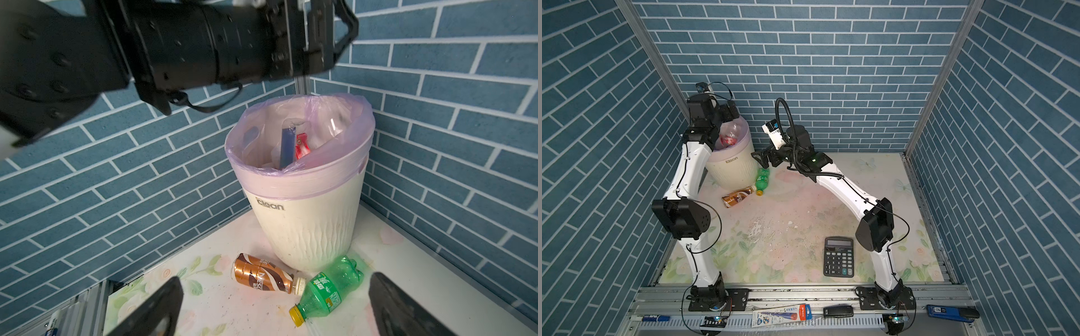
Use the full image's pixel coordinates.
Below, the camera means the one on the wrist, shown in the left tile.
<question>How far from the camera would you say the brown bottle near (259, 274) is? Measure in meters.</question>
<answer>0.412 m</answer>
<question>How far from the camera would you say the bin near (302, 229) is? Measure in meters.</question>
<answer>0.335 m</answer>
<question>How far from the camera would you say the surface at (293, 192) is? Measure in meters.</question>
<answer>0.275 m</answer>
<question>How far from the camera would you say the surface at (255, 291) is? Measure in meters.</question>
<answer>0.442 m</answer>
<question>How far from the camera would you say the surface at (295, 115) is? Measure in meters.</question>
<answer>0.467 m</answer>
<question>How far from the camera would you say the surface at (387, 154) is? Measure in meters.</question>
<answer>0.444 m</answer>
